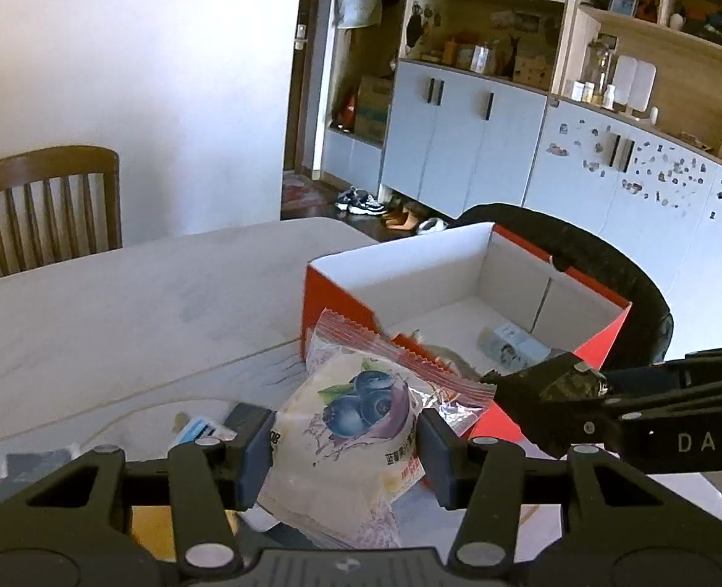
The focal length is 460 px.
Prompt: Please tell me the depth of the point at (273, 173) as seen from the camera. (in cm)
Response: 148.2 cm

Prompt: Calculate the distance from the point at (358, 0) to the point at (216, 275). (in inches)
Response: 114.0 in

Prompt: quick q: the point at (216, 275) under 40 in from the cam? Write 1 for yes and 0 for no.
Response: 1

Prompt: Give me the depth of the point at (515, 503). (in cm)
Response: 7.3 cm

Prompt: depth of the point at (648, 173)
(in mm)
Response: 1628 mm

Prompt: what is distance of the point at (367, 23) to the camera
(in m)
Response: 2.811 m

